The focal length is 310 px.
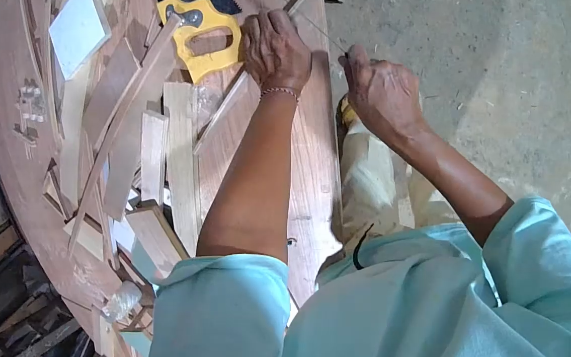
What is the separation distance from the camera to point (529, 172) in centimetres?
102.1

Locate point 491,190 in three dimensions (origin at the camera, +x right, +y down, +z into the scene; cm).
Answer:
(21.5, 1.4, 27.3)

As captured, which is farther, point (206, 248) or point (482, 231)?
point (482, 231)

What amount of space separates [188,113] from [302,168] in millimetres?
189

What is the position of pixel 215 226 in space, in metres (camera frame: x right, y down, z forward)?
(-0.054, 0.037, 0.233)

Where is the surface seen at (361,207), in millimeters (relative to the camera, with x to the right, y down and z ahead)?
(155, 61, 625)

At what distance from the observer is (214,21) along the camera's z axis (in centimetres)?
37.0

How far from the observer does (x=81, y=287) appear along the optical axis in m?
0.879

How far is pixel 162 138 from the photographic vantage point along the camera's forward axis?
0.458m

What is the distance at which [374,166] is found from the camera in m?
0.754

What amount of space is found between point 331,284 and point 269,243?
0.096 m

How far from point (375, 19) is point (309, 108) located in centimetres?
77.4

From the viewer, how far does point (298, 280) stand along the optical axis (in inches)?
21.86

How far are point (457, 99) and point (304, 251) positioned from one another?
2.936 ft

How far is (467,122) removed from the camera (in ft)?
3.399

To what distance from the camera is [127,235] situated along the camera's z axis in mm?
618

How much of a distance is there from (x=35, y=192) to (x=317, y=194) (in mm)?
861

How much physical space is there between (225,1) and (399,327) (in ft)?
1.396

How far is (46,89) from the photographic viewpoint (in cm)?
48.4
